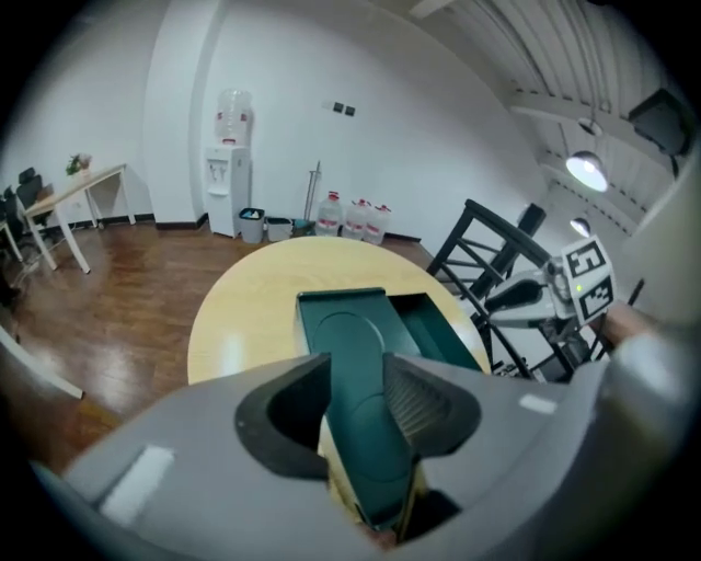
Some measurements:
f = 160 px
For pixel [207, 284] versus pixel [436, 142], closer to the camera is pixel [207, 284].
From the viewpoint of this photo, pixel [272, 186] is 4.7 ft away.
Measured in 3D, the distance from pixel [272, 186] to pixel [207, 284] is 3.6 ft.
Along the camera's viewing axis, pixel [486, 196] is 6.6 ft out.
